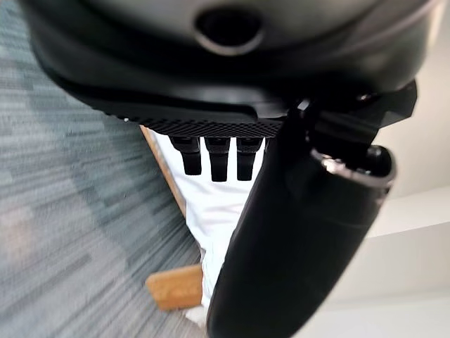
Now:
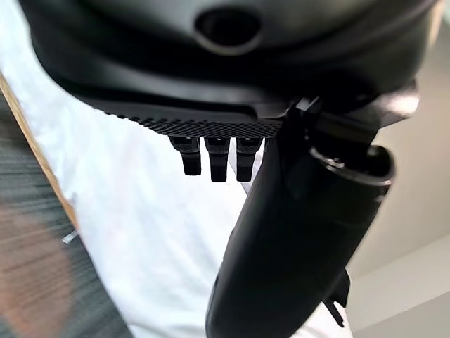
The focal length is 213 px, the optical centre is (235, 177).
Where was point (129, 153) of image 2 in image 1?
hidden
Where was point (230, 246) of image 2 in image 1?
on the gripper
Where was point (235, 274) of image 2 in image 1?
on the gripper
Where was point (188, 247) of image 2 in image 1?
hidden
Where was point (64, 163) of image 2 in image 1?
hidden
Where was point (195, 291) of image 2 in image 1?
hidden
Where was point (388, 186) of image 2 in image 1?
on the gripper
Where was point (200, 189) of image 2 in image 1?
hidden
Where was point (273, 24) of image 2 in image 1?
on the gripper
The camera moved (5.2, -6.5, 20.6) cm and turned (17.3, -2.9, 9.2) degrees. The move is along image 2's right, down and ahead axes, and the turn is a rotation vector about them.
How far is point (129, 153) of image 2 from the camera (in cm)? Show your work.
In image 1: hidden, so can't triangulate
Estimated depth: about 40.6 cm
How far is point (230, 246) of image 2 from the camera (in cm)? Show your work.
In image 1: it moves with the camera, so can't triangulate
Estimated depth: about 8.1 cm
